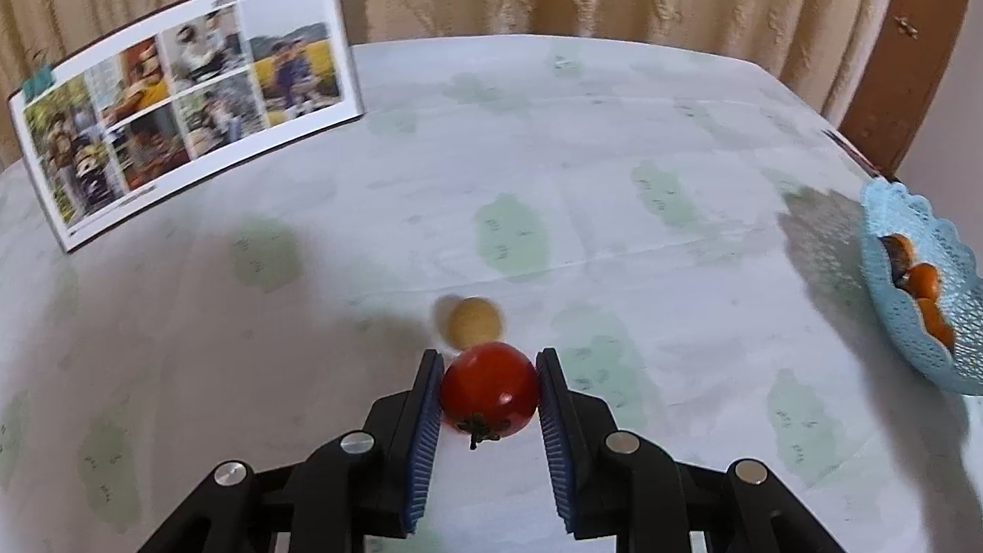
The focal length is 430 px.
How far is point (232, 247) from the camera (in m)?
0.239
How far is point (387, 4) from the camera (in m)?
0.565
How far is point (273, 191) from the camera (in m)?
0.276
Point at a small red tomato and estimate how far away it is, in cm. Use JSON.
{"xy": [492, 388], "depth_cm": 10.3}
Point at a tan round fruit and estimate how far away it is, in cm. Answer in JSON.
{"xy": [472, 322], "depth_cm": 19.2}
